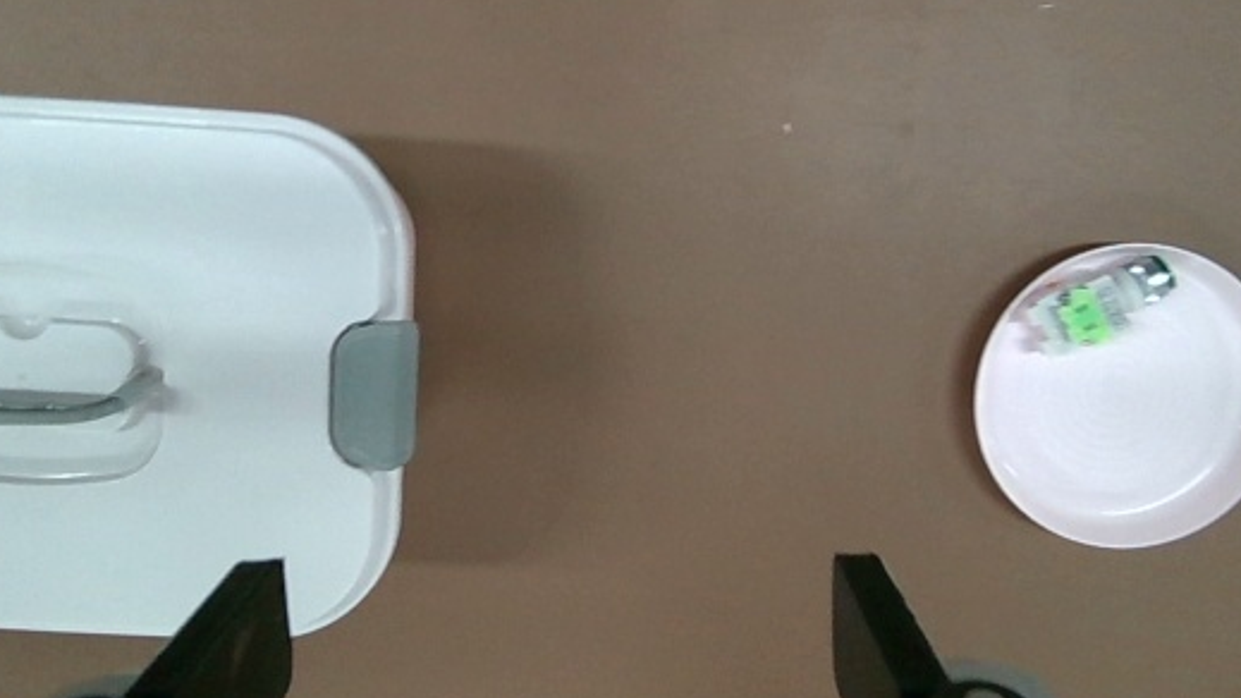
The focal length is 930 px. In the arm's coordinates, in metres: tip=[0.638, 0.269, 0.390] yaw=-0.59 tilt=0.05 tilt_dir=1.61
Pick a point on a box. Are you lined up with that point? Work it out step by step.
Box: at (115, 354)
Going straight down, the gripper lands at: (616, 286)
Gap right in the image ≈ -0.217 m
Gap up in the image ≈ -0.009 m
Image right, in the arm's axes = (cos(yaw), sin(yaw)) = (cos(-0.59), sin(-0.59)) = (0.831, -0.556)
Image up, in the arm's axes = (-sin(yaw), cos(yaw)) = (0.556, 0.831)
Move = gap right · image right + gap up · image up = -0.217 · (0.831, -0.556) + (-0.009) · (0.556, 0.831) = (-0.185, 0.113) m
Target = tip + move = (0.638, 0.269) + (-0.185, 0.113) = (0.453, 0.382) m
Distance to move = √((-0.185)² + 0.113²) = 0.217 m
Lined up (within 0.02 m)? 0.217 ≥ 0.02, so no
